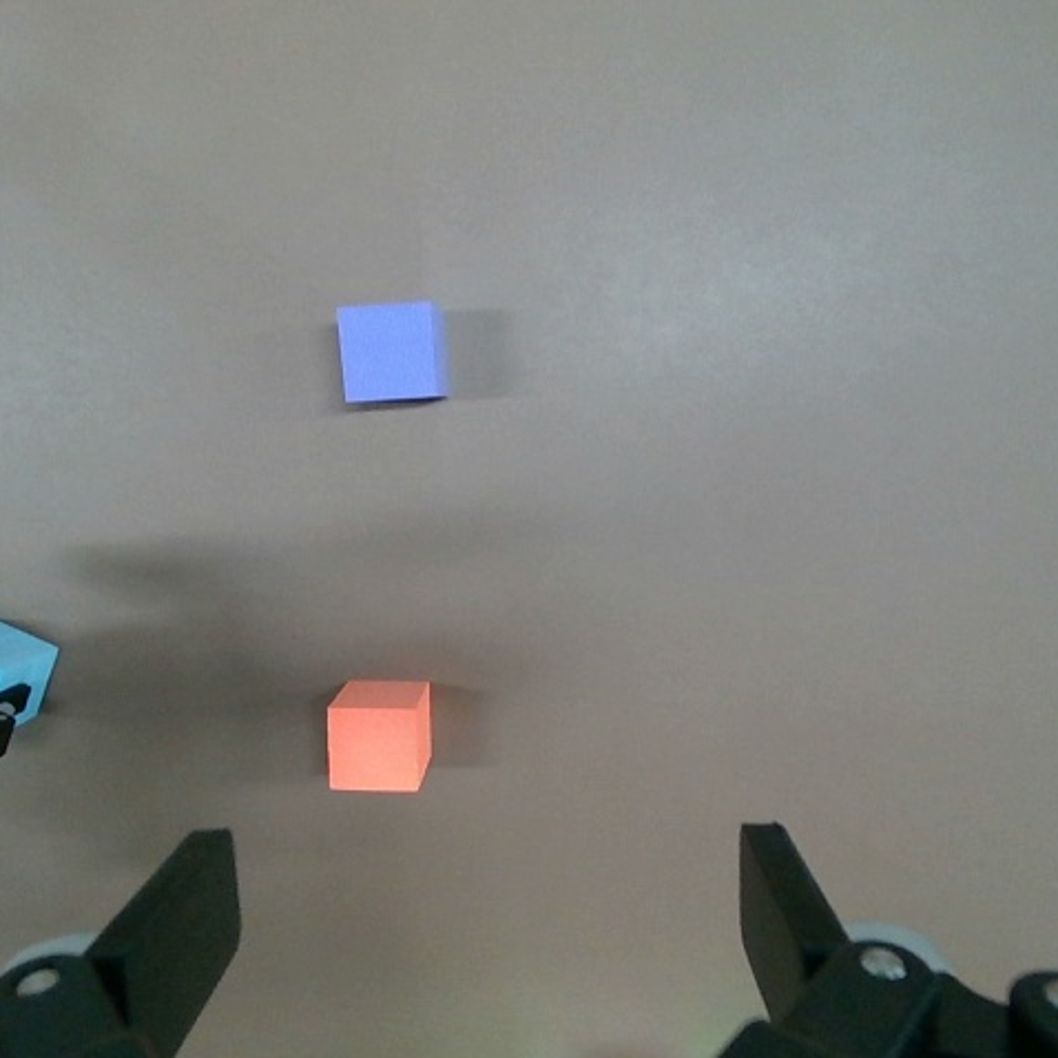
gripper opening for the orange block - 0.073 m
depth reading for the orange block - 0.581 m
